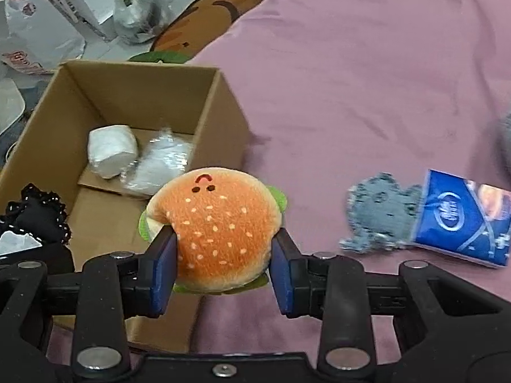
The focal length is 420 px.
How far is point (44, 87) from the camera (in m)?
1.33
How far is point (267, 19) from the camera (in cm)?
45.0
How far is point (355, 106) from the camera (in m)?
0.35
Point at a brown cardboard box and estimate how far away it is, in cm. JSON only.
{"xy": [147, 96], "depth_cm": 35.4}
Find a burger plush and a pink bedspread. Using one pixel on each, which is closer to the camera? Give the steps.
Burger plush: pixel (223, 214), depth: about 13.6 cm
Pink bedspread: pixel (393, 55), depth: about 36.5 cm
Comparison: 13.6 < 36.5
Closer: burger plush
